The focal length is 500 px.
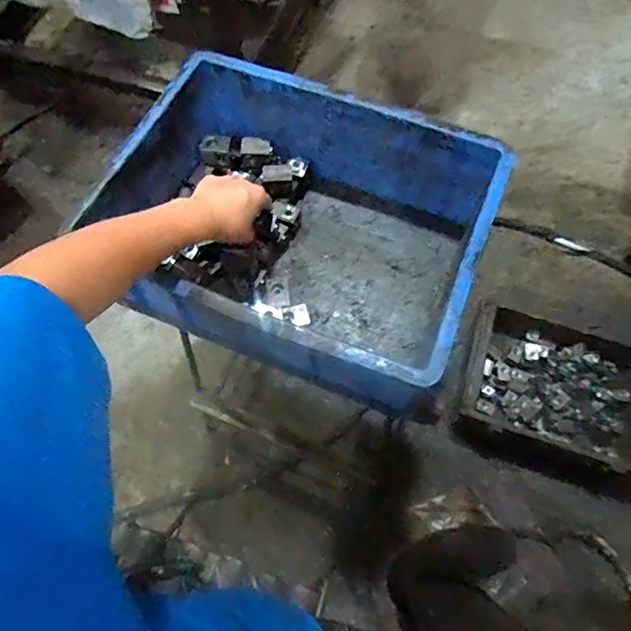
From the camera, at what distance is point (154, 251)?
1.444 feet

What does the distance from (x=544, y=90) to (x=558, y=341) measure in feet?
3.392

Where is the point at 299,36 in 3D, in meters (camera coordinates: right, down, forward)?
(-0.059, -1.017, 1.826)

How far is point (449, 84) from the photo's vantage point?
186.8cm

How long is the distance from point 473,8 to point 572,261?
49.77 inches

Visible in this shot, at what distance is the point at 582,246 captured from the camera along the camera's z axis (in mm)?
1451

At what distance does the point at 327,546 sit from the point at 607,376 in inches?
29.95

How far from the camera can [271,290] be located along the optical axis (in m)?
0.608

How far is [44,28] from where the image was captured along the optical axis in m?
1.799

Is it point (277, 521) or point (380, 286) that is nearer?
point (380, 286)

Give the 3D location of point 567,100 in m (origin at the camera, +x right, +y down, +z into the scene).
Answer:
(0.893, -0.762, 1.784)

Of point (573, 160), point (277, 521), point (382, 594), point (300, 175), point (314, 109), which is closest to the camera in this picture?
point (314, 109)

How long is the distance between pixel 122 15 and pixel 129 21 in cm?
2.2

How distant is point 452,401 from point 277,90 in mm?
893

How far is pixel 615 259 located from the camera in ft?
4.660

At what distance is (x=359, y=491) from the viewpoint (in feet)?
3.859

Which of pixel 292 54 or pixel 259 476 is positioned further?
pixel 292 54

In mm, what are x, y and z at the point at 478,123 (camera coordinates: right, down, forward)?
(556, -653, 1712)

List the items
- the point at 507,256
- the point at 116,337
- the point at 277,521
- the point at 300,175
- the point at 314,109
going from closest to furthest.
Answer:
the point at 314,109
the point at 300,175
the point at 277,521
the point at 116,337
the point at 507,256

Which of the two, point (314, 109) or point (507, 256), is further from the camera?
point (507, 256)

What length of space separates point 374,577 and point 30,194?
1562 millimetres

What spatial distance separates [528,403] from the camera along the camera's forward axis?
1.184 metres

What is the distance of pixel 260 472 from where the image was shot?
1.219 metres
